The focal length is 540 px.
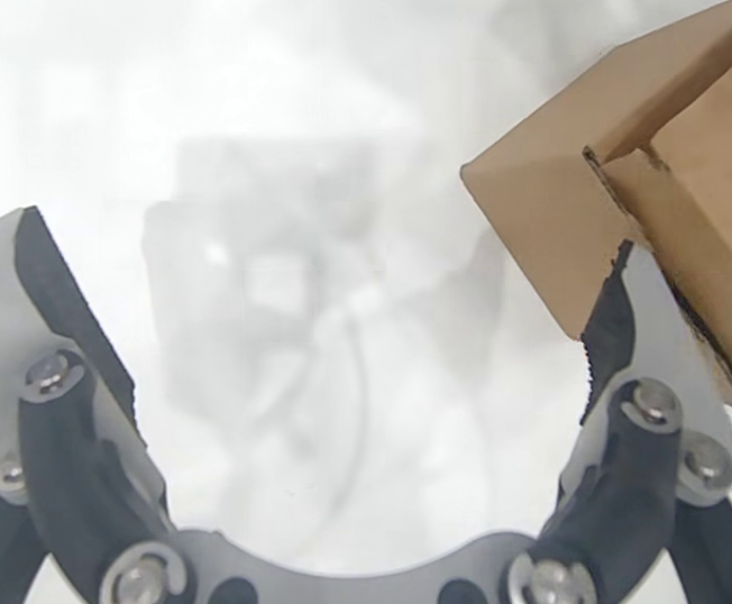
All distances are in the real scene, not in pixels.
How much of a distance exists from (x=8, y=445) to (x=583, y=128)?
0.138 m

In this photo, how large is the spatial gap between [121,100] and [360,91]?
0.260 feet

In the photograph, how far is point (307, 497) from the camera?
0.204 meters

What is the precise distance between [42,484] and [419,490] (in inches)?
6.52

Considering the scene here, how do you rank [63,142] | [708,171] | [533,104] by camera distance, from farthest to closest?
[533,104] > [63,142] > [708,171]

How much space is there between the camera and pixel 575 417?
22.0 centimetres

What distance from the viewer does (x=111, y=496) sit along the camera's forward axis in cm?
6.7

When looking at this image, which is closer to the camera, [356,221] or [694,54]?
[694,54]

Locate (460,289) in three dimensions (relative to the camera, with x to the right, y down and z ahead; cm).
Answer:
(3.5, -0.5, 20.0)

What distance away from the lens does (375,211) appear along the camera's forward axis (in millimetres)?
188

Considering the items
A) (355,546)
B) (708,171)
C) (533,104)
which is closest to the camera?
(708,171)

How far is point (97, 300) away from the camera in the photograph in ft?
0.577

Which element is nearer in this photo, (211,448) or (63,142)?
(63,142)

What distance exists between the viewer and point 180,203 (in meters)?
0.175

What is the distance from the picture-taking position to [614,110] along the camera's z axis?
0.129 meters

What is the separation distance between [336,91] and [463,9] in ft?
0.182

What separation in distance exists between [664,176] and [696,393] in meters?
0.045

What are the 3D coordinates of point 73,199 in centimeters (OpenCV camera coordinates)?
(-9.5, -3.3, 16.8)

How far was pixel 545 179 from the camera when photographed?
143 mm

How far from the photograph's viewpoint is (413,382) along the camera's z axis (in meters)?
0.204

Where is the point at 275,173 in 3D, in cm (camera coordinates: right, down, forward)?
(-3.1, -4.3, 17.9)

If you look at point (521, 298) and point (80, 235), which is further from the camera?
point (521, 298)

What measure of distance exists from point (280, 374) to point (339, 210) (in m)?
0.061
